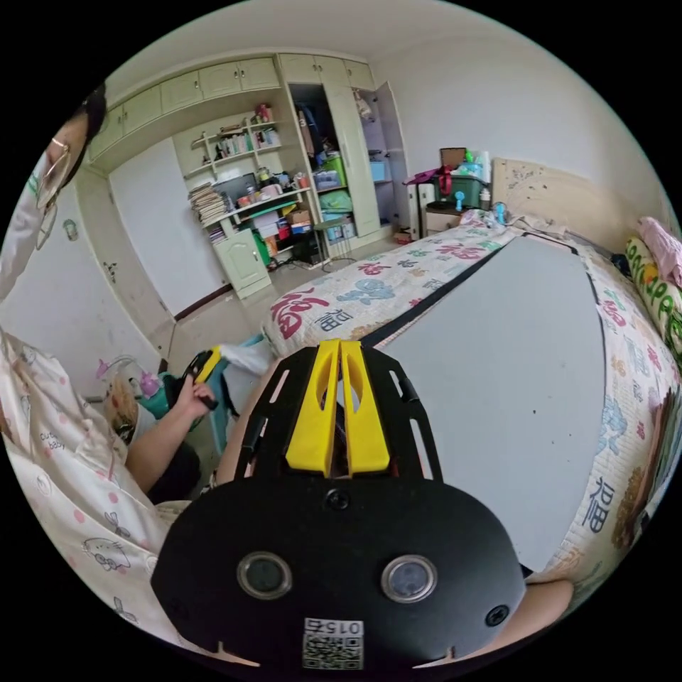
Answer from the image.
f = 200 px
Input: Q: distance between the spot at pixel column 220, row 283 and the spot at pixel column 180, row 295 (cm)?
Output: 60.2 cm
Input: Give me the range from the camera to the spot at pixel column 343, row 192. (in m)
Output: 2.208 m
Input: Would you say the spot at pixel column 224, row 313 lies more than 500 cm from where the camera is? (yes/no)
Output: no
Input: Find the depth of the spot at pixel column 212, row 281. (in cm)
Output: 240.2 cm
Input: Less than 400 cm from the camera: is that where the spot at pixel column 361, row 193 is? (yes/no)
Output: yes
